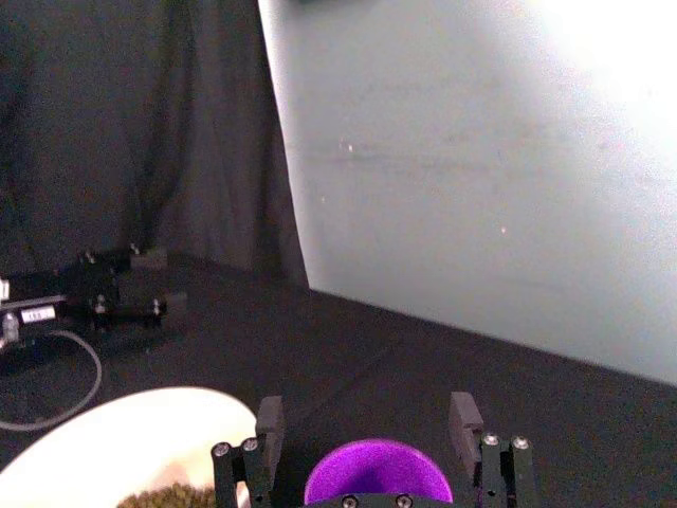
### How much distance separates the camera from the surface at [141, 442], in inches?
10.4 inches

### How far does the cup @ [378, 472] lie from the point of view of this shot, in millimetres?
213 millimetres

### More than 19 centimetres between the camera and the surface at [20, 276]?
yes

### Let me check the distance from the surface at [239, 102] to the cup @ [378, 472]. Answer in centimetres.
82.4 centimetres

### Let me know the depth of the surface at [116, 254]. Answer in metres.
0.404 metres

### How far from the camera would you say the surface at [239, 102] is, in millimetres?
875 millimetres

